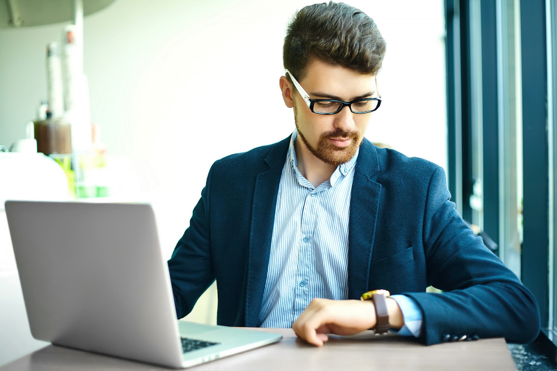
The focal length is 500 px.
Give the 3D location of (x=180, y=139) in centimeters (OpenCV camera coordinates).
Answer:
(-74, -35, 382)

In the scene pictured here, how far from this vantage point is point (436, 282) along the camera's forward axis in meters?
1.18

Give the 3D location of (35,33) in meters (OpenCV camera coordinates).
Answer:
(-1.76, -1.10, 3.64)

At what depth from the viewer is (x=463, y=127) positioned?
336 centimetres

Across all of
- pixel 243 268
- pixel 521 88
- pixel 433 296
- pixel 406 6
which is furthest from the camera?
pixel 406 6

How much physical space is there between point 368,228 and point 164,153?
285 cm

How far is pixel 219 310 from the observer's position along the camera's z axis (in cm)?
137

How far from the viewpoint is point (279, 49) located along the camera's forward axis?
12.2ft

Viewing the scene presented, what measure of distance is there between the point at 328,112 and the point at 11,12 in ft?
4.66

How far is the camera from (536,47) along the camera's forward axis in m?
1.66

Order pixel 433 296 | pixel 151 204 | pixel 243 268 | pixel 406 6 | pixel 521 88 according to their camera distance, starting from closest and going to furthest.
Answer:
pixel 151 204 < pixel 433 296 < pixel 243 268 < pixel 521 88 < pixel 406 6

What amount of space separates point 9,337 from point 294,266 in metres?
0.83

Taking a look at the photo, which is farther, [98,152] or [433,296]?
[98,152]

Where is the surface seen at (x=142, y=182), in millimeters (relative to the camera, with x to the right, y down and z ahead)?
(-1032, -25, 3838)

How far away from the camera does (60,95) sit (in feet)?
7.20

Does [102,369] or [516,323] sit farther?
[516,323]

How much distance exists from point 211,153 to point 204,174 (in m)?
0.17

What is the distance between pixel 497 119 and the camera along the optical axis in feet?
8.32

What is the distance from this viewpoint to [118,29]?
3.80 m

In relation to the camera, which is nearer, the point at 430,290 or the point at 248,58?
the point at 430,290

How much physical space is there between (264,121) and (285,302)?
262cm

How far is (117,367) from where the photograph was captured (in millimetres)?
759

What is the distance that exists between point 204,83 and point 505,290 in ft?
10.4
